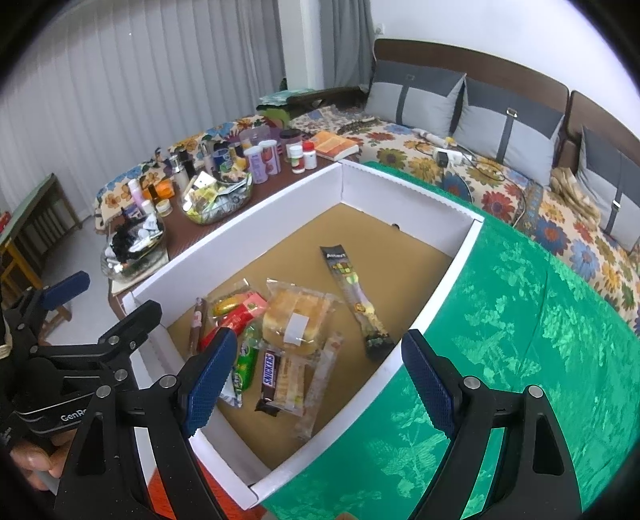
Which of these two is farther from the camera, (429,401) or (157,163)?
(157,163)

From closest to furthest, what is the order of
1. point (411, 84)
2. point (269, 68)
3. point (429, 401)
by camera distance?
point (429, 401) → point (411, 84) → point (269, 68)

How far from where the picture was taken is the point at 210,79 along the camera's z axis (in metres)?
2.075

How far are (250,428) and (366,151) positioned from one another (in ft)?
3.615

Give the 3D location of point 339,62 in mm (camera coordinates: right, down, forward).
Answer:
(155, -1447, 1311)

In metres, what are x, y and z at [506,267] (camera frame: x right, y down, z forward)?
(0.395, 0.004, 0.404)

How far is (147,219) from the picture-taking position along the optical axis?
63.3 centimetres

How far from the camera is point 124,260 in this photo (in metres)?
0.518

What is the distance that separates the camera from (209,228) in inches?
26.37

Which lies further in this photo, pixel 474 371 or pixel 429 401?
pixel 474 371

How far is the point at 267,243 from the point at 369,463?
1.317 ft

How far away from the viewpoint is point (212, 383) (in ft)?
0.288

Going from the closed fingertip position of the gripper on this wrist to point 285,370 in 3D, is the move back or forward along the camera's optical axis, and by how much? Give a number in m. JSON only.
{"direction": "forward", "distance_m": 0.160}

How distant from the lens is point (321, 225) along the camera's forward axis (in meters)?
0.510

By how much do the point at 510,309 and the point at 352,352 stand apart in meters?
0.304

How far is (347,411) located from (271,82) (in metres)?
3.495

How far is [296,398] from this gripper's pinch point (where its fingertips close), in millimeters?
183

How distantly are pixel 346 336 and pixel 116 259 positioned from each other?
2.121ft

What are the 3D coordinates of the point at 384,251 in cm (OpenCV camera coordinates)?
(12.4, -2.6, 44.7)

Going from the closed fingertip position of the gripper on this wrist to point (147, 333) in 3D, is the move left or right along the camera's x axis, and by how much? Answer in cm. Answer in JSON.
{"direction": "left", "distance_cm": 10.6}

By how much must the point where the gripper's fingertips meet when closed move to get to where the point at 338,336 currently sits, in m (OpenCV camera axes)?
(0.029, 0.063, 0.205)

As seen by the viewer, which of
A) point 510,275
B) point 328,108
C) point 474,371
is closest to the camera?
point 474,371

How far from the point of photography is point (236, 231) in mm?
391

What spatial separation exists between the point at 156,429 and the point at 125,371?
0.054 m

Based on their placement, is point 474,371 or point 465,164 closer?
point 474,371

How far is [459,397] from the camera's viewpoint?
0.071 metres

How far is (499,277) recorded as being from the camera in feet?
1.279
